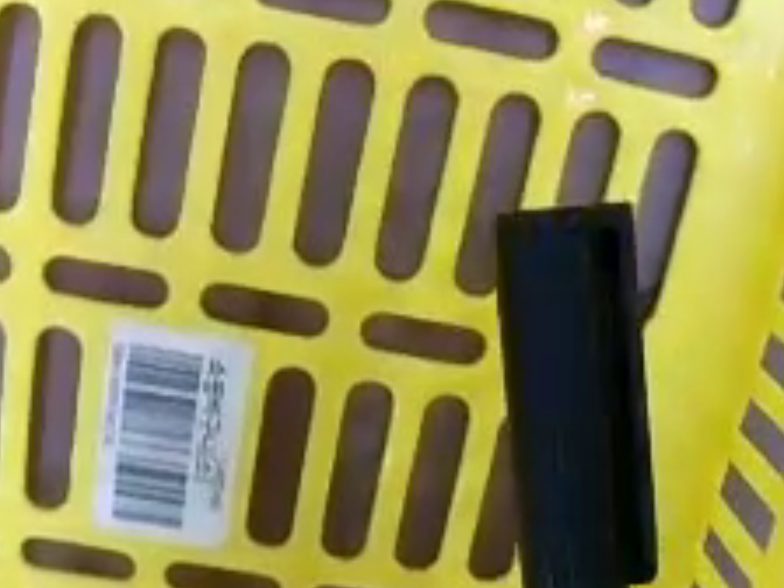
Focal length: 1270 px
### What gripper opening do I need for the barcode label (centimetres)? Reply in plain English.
I'd say 2.3 cm.

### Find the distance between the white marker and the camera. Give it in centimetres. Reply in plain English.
It's about 13.5 cm away.

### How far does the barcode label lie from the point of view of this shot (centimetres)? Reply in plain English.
Depth: 21.6 cm.

